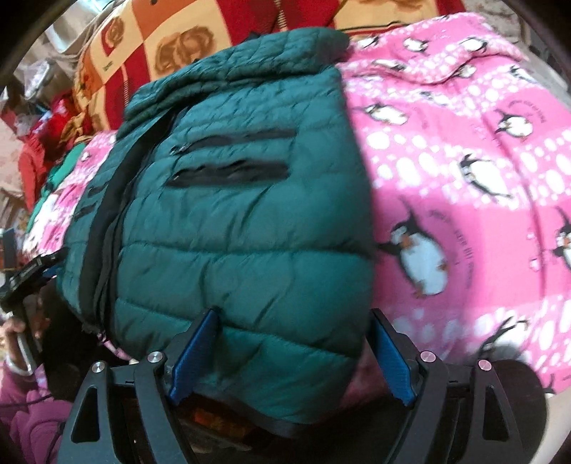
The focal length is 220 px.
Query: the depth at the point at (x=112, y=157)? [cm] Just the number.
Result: 28.3
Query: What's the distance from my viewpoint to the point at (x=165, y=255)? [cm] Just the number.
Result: 13.4
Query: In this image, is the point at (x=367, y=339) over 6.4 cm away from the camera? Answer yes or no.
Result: yes
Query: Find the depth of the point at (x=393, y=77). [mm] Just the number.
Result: 220
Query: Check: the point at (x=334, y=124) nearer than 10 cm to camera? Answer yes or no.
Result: no
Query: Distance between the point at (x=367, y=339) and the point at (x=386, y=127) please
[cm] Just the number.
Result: 17.1
